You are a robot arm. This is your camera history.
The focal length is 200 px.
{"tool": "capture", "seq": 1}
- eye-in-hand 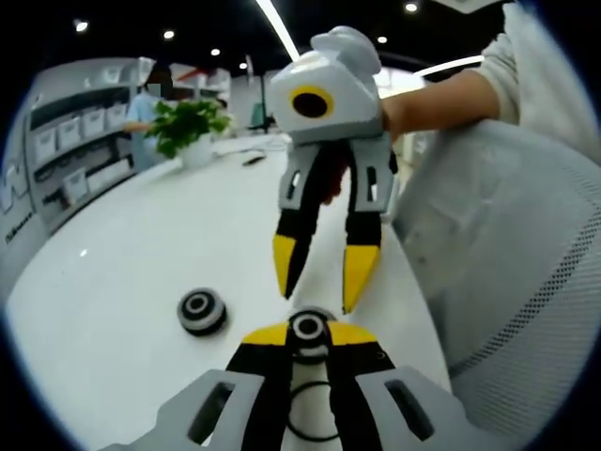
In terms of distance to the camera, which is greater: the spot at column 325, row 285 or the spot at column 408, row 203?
I'd go with the spot at column 408, row 203.
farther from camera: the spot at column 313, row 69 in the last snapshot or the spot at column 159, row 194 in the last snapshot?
the spot at column 159, row 194 in the last snapshot
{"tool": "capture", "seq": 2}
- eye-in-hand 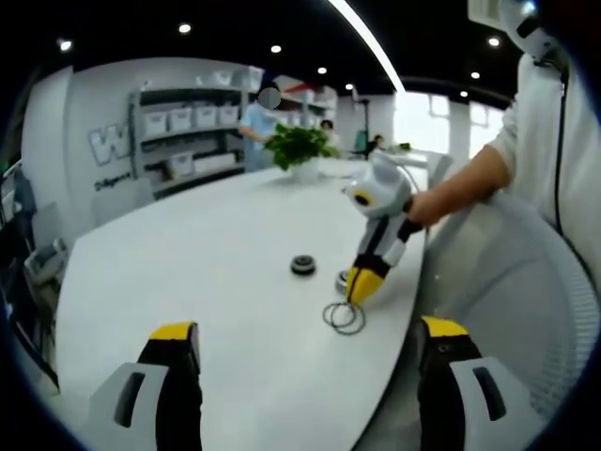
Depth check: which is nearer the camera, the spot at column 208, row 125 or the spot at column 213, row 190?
I'd say the spot at column 213, row 190.
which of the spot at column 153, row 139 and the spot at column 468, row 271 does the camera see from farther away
The spot at column 153, row 139.
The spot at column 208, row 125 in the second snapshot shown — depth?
It's 1.896 metres away.
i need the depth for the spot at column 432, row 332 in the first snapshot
Somewhere near 0.123 metres.
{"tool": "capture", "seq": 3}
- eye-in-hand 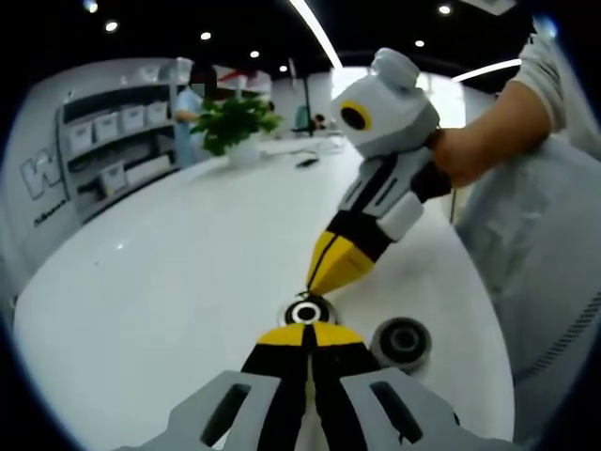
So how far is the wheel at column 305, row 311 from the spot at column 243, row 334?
About 0.055 metres, straight-line.
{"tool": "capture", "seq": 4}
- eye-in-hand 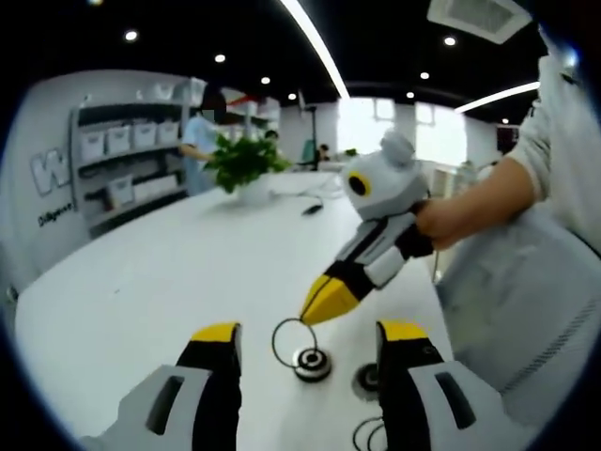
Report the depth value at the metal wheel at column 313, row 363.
About 0.174 metres from the camera.
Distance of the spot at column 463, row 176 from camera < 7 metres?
Yes.
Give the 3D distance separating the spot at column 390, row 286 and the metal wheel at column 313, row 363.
Roughly 0.198 metres.
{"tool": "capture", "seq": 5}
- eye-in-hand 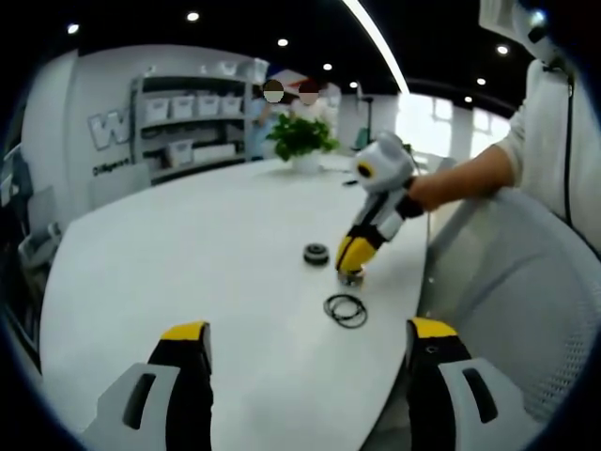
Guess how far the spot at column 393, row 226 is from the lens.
That's 0.229 metres.
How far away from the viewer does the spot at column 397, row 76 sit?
Looks like 2.882 metres.
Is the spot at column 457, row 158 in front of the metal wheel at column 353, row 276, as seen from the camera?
No.
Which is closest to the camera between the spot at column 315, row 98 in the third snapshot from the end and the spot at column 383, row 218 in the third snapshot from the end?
The spot at column 383, row 218 in the third snapshot from the end is in front.
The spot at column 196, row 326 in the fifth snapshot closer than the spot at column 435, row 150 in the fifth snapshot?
Yes.
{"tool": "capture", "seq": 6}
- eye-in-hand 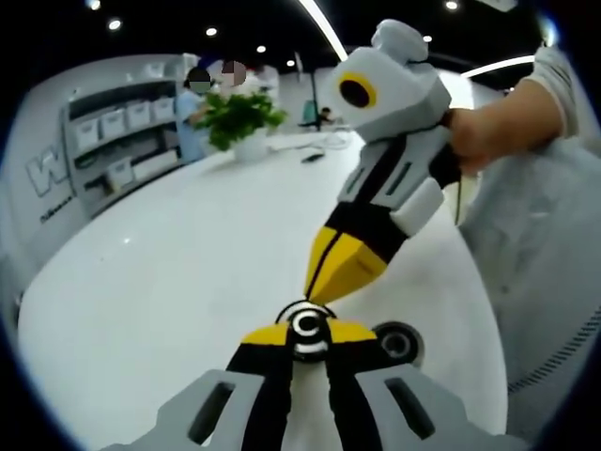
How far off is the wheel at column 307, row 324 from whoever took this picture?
The camera is 0.125 metres from the wheel at column 307, row 324.
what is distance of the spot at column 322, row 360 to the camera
Depth: 0.111 metres.
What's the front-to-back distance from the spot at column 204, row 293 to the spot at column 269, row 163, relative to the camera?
It's 0.473 metres farther away.
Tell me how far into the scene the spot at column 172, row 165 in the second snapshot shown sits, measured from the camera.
About 1.847 metres from the camera.
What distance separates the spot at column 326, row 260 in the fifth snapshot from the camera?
The spot at column 326, row 260 in the fifth snapshot sits about 0.314 metres away.
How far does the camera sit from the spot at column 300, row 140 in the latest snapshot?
That's 1.140 metres.
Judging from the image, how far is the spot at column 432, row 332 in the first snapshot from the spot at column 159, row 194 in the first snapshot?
They're about 0.630 metres apart.
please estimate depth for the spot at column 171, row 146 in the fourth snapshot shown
Looks like 1.710 metres.
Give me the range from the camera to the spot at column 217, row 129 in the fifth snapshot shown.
It's 2.496 metres away.
